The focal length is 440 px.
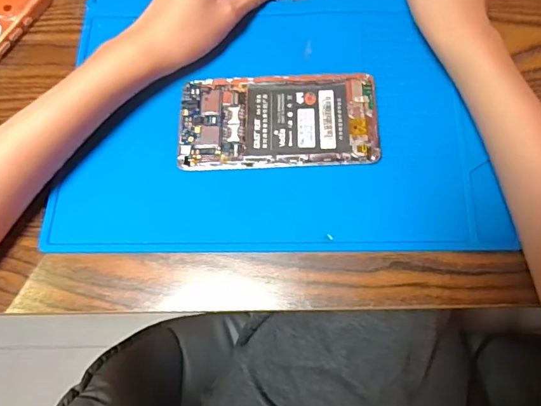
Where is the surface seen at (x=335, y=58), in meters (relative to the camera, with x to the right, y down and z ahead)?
(0.051, -0.112, 0.327)

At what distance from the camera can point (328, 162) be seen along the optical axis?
0.305 meters

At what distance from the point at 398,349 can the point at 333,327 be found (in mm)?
62

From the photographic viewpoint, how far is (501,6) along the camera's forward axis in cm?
32.2

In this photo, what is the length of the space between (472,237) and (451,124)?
8.1 centimetres

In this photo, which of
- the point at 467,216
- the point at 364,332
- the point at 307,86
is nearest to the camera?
the point at 467,216

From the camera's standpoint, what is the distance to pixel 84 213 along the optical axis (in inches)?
12.73

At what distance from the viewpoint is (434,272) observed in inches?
11.16

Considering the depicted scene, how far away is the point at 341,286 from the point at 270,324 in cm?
20.1

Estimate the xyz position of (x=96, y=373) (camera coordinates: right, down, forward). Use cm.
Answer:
(-19.3, 18.8, 54.2)

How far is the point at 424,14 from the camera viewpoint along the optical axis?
0.288 meters

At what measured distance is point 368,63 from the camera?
322 mm

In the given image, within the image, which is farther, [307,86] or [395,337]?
[395,337]

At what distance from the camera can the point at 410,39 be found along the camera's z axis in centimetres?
31.8

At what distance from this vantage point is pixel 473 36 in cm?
26.6

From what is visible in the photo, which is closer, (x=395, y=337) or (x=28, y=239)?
(x=28, y=239)

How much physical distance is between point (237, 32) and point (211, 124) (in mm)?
80

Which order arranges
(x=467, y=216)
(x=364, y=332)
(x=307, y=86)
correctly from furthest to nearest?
1. (x=364, y=332)
2. (x=307, y=86)
3. (x=467, y=216)

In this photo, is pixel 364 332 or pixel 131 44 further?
pixel 364 332

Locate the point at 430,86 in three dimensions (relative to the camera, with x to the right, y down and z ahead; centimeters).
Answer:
(11.9, -8.6, 31.1)

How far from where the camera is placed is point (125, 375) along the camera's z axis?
53.5 centimetres

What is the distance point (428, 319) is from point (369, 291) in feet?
0.499

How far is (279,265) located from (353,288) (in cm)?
5.1
